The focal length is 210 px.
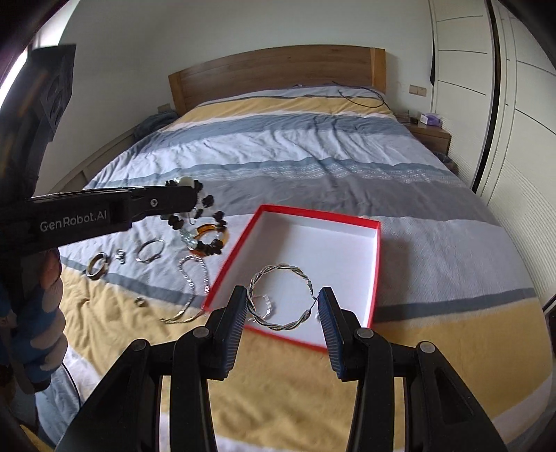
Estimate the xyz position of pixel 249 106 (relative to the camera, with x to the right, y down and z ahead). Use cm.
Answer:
(-21.3, -84.1, 118.7)

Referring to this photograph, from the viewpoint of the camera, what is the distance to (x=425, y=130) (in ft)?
3.825

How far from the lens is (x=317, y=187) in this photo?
1.525ft

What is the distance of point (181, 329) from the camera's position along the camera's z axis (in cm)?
26.2

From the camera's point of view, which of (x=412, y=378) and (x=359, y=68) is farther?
(x=359, y=68)

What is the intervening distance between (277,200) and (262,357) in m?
0.305

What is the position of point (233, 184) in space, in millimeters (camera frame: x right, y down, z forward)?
(-123, -131, 516)

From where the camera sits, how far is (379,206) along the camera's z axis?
0.393m

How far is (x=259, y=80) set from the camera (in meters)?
1.372

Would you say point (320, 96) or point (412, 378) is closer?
point (412, 378)

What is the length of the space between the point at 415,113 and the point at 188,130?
71.44 inches

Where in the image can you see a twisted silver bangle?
[278,268]

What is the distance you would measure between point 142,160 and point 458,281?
4.026 ft

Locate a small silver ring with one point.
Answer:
[266,306]

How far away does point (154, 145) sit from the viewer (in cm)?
105.2

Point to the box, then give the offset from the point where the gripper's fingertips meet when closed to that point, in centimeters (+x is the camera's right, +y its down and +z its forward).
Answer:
[320,214], offset (5.9, -7.3, 21.0)

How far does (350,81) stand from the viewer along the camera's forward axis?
1283 mm

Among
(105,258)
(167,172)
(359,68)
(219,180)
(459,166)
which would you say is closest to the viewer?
(105,258)

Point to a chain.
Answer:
(195, 278)

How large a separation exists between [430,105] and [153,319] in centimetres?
222.1

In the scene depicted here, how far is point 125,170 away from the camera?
802 mm
